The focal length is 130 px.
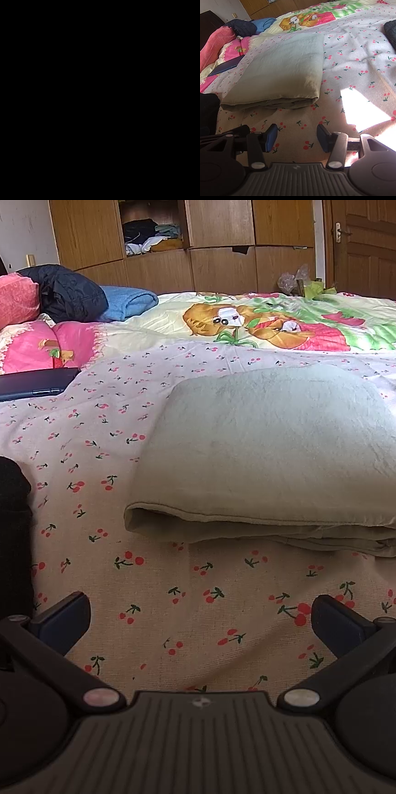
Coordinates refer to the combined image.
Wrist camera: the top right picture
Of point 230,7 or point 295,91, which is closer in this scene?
point 295,91

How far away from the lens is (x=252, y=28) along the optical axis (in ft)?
2.736

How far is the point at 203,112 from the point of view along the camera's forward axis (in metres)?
0.302

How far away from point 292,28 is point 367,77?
593 millimetres

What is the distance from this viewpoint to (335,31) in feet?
1.104

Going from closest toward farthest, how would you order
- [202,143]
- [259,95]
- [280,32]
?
1. [202,143]
2. [259,95]
3. [280,32]

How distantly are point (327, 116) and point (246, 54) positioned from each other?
55.6 centimetres

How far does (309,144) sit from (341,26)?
401mm

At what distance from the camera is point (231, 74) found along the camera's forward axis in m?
0.472

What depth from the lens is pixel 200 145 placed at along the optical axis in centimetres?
9.1

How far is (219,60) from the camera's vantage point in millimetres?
751

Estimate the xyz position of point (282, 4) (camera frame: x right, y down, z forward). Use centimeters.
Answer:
(-26.5, -158.4, 180.8)

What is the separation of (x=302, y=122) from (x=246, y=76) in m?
0.208

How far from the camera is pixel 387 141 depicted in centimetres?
10.7

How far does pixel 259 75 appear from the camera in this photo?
0.949 feet

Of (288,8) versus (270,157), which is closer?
(270,157)

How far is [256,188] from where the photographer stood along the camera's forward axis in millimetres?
42

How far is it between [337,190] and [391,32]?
32.4cm

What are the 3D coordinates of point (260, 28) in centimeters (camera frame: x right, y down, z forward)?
(-28.5, -52.8, 87.4)

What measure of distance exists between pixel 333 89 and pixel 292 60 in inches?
4.42

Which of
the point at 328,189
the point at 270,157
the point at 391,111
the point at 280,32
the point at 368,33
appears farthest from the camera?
the point at 280,32

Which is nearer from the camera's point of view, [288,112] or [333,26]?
[288,112]

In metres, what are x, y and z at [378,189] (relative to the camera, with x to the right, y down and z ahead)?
(0.034, 0.038, 0.037)
